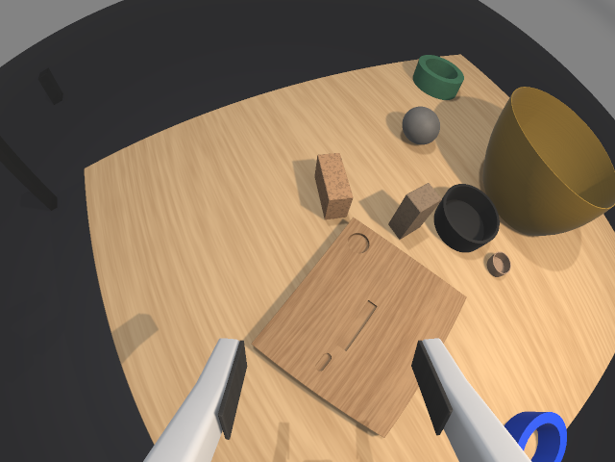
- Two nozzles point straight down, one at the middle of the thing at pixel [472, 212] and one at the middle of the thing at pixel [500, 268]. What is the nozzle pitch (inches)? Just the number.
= 3
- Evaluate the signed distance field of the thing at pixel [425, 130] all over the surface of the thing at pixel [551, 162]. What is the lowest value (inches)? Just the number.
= 3
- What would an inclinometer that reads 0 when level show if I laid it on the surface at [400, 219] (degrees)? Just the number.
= 90
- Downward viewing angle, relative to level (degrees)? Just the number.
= 64
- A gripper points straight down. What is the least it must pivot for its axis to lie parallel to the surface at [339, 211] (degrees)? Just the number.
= 0
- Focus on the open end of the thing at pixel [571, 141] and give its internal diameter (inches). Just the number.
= 9
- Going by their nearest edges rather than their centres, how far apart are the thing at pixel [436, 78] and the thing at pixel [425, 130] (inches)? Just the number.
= 5
